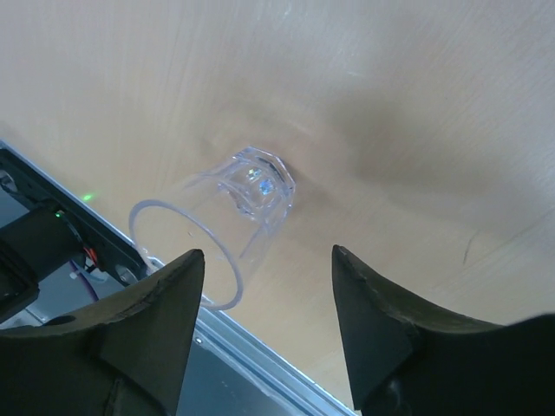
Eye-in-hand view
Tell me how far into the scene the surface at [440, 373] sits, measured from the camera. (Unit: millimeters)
Approx. 53 mm.
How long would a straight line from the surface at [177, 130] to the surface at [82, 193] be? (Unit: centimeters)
Approx. 16.4 cm.
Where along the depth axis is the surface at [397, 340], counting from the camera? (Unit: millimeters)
Approx. 68 mm.
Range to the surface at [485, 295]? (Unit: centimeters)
Approx. 16.8 cm.
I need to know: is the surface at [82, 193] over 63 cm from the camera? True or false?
False.
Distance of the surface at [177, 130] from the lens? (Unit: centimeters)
Approx. 20.4 cm.
